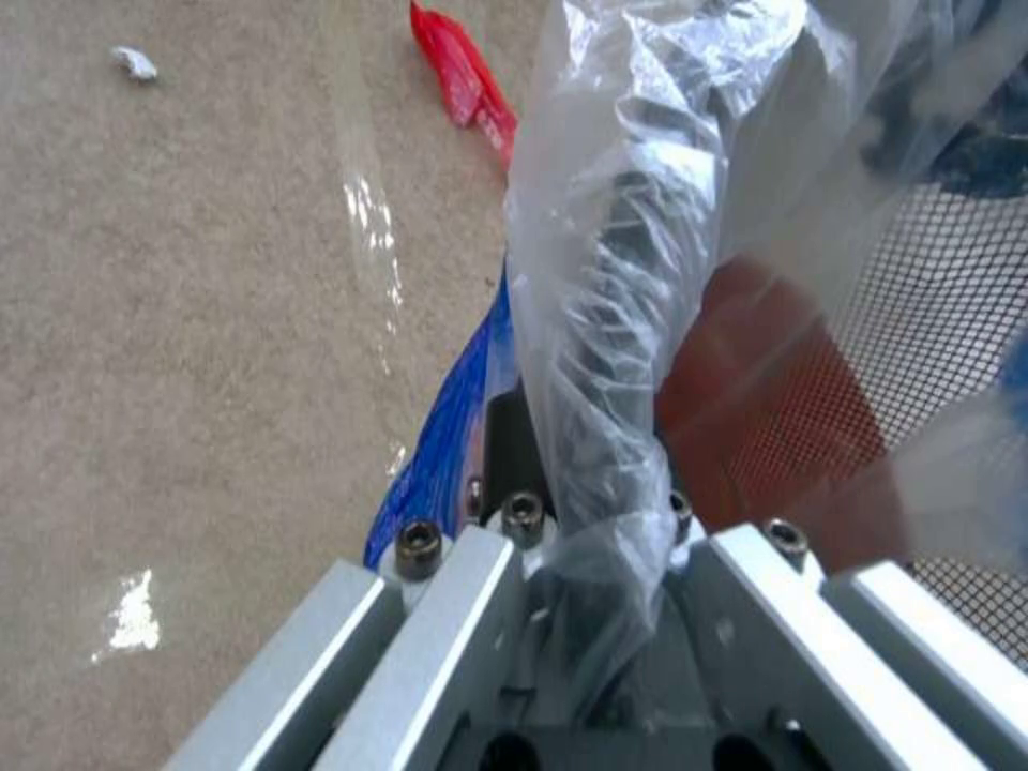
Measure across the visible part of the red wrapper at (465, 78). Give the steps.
Actual size ≈ 5.9 cm
Endpoints: (441, 91), (488, 67)
Apparent size = √((488 - 441)² + (91 - 67)²) = 53 px
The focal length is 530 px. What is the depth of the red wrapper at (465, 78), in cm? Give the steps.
Distance = focal length × actual size / apparent size = 530 × 5.9 / 53 = 59.0 cm
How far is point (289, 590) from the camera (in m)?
0.398
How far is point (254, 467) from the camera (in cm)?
41.9
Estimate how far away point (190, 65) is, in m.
0.527
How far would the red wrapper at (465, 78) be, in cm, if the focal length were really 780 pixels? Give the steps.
Distance = focal length × actual size / apparent size = 780 × 5.9 / 53 = 86.8 cm
